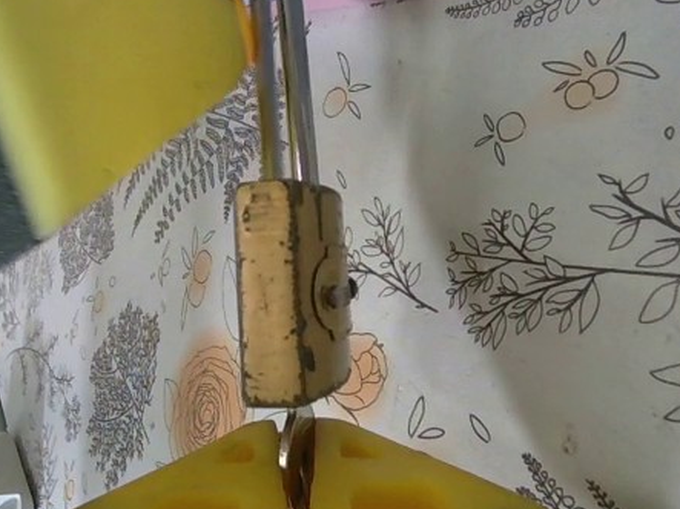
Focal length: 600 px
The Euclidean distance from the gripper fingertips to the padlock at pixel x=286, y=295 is 4cm.
